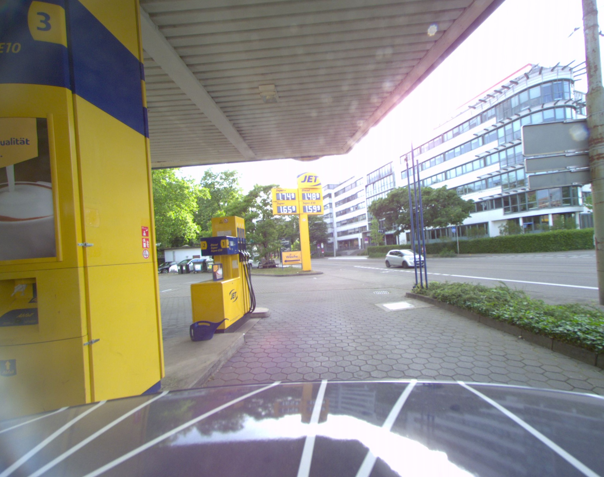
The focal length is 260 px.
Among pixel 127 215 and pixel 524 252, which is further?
pixel 524 252

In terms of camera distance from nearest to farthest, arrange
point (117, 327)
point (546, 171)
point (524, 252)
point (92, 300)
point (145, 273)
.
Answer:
point (92, 300) < point (117, 327) < point (145, 273) < point (546, 171) < point (524, 252)

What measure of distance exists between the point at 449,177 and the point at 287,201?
3368 centimetres

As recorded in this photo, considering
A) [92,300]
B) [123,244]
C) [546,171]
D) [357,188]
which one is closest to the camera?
[92,300]

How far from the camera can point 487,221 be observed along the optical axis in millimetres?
35400

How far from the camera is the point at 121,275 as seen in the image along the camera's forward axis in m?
2.53

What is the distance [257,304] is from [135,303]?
22.5ft

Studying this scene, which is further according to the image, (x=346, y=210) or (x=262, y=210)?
(x=346, y=210)

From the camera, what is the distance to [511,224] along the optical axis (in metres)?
30.1

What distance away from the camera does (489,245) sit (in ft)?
88.8

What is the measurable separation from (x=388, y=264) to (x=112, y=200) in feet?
68.0

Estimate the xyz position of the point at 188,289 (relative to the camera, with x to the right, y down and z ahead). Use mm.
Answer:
(-6452, 2972, 15823)

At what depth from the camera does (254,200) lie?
2709 centimetres

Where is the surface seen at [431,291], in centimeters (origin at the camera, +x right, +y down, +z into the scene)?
(393, 160, 760)

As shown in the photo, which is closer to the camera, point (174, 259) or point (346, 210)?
point (174, 259)

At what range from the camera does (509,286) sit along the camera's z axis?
9.86 metres

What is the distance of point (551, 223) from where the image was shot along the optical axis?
28613 millimetres

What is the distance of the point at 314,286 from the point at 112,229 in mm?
11429

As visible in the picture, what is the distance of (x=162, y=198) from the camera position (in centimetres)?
3556

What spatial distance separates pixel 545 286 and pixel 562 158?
231 inches

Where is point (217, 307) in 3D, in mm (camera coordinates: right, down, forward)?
(-1437, 1216, 4728)

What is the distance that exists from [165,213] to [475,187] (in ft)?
141

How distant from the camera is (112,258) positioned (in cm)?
244
